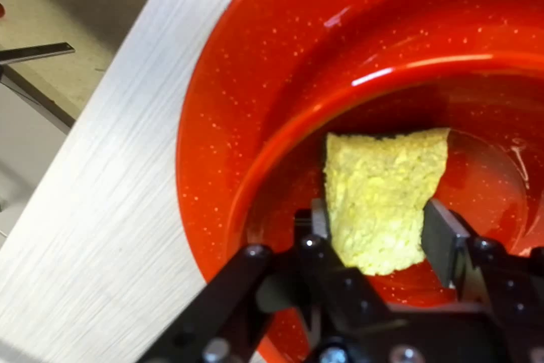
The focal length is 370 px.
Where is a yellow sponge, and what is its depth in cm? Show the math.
Pixel: (383, 172)
Edges: (386, 138), (391, 272)
Span in the image = √((391 − 386)² + (272 − 138)²) = 134 px
Real span ≈ 6.0 cm
Depth = focal length × real span ÷ span in the image = 370 × 6.0 ÷ 134 = 16.6 cm
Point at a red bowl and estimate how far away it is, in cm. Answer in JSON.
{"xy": [533, 131], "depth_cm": 15.4}
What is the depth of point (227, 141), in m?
0.161
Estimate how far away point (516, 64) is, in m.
0.116
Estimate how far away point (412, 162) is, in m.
0.152
